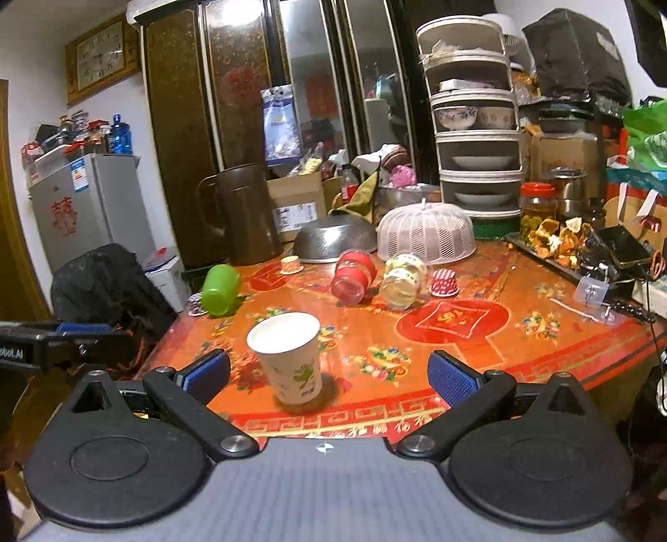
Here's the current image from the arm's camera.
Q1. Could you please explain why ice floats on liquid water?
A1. Ice floats because water expands as it freezes, making ice less dense than liquid water.

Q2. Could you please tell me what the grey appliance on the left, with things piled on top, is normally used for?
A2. Keeping food cold

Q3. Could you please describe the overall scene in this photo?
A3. A gripper with two dark pads faces a cluttered table in a home, covered with a bright, patterned orange-red cloth. Various cups, jars, covers and containers sit on it, next to a tall tiered rack holding bowls. Behind the table are a dark cabinet with glass panels and a grey fridge with items on top.

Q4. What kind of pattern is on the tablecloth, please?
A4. Flowers and decorative borders

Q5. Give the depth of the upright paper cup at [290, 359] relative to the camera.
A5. 268 mm.

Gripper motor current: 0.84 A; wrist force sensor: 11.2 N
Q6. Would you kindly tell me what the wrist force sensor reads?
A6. 11.2 N

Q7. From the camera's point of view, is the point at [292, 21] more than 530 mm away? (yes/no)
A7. Yes.

